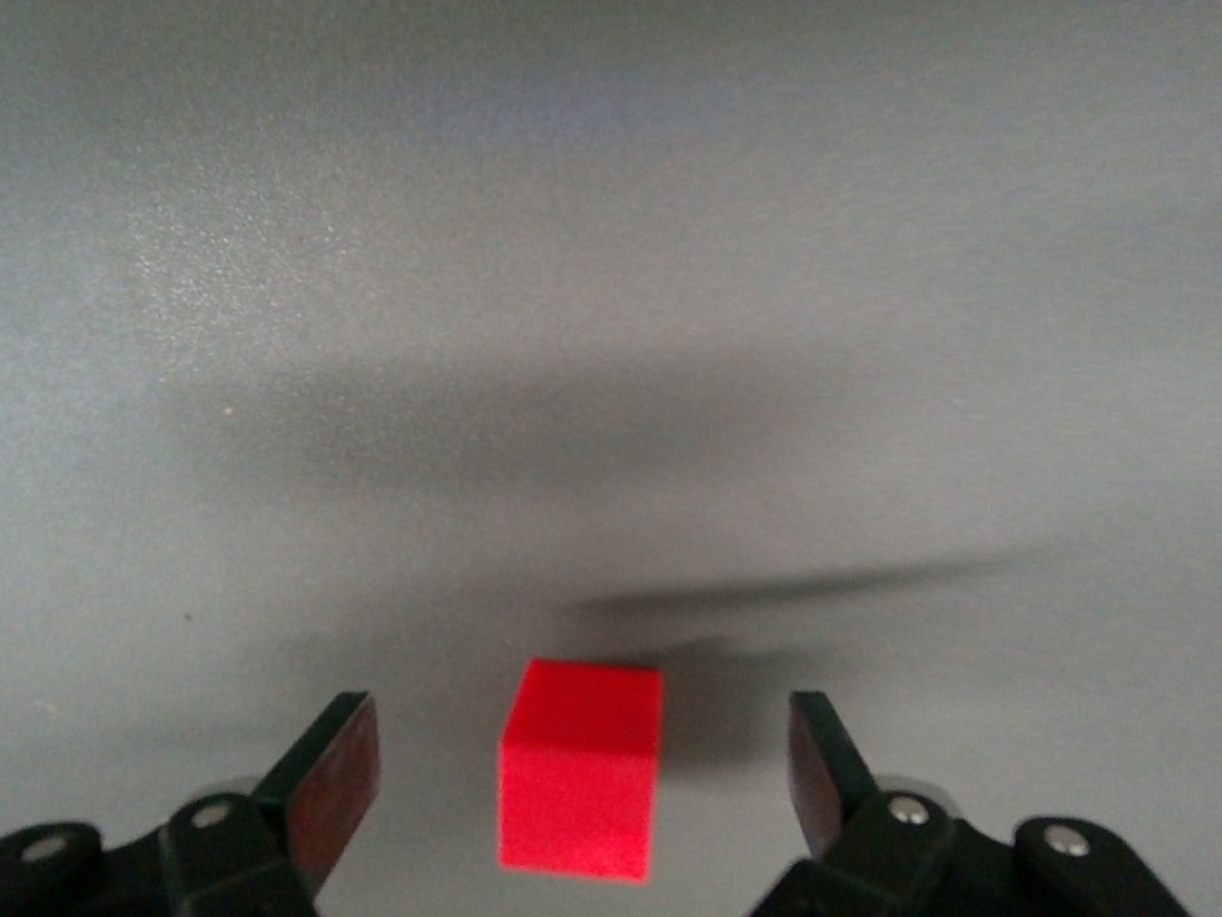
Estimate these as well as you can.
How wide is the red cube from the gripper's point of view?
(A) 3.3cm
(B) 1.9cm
(A) 3.3cm
